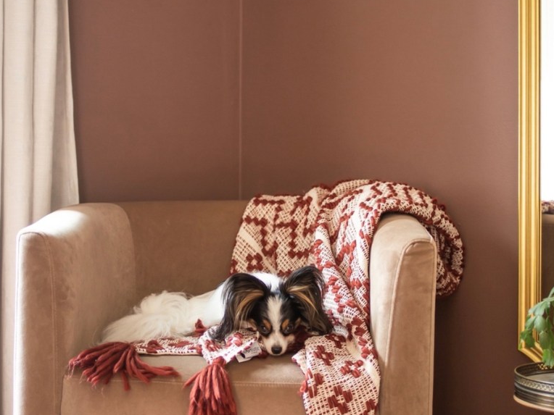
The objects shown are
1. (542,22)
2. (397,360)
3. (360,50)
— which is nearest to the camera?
(397,360)

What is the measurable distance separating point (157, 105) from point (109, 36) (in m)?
0.34

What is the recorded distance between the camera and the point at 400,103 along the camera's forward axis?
265 centimetres

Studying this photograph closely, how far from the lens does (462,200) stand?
8.04 feet

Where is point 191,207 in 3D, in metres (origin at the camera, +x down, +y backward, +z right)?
(0.00, -2.76, -0.33)

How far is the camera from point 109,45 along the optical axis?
2.93m

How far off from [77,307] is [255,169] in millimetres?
1384

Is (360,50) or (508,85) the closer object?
(508,85)

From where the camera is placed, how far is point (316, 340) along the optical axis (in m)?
2.09

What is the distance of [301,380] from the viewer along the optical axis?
6.04 ft

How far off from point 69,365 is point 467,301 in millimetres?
1306

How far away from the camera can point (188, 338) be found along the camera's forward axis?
223 cm

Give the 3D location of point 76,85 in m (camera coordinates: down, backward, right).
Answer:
(-0.49, -2.87, -0.80)

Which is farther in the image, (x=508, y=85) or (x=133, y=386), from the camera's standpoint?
(x=508, y=85)

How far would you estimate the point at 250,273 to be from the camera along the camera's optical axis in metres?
2.53

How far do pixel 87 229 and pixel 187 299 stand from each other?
51 centimetres

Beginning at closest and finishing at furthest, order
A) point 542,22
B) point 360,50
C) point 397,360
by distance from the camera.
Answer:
point 397,360, point 542,22, point 360,50

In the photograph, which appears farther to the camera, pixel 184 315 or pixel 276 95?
pixel 276 95

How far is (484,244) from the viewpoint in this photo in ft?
7.81

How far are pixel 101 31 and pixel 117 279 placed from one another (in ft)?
3.55

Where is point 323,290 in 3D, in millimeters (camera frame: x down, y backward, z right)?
(259, -2235, 145)

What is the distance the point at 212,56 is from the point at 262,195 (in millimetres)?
792

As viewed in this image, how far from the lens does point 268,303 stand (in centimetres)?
218
